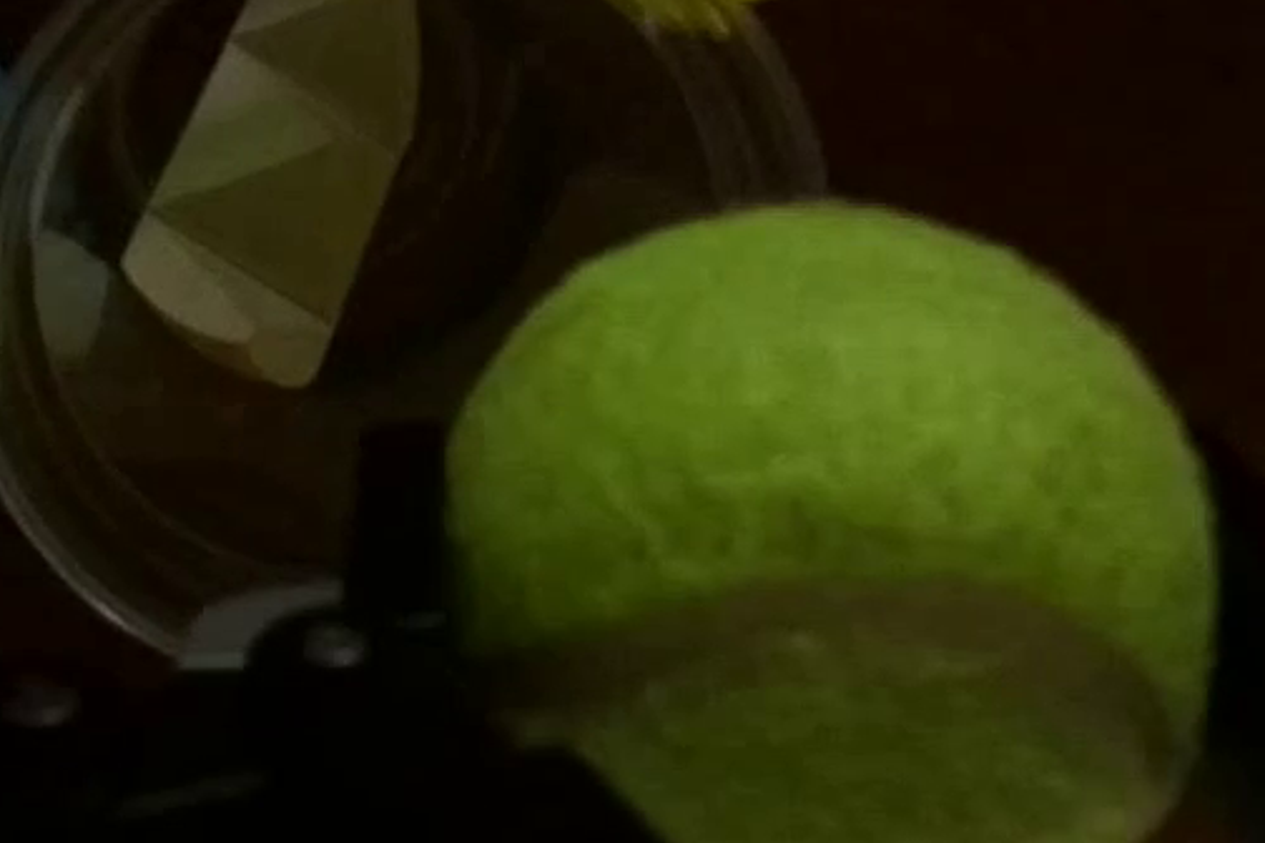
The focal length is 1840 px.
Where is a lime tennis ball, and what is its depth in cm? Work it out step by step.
Pixel: (829, 508)
Endpoints: (460, 557), (1211, 575)
Apparent span = √((1211 - 460)² + (575 - 557)²) = 751 px
True span ≈ 5.6 cm
Distance from the camera = focal length × true span / apparent span = 1840 × 5.6 / 751 = 13.7 cm
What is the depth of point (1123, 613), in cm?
13.2
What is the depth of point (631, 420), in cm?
13.6
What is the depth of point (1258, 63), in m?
0.336
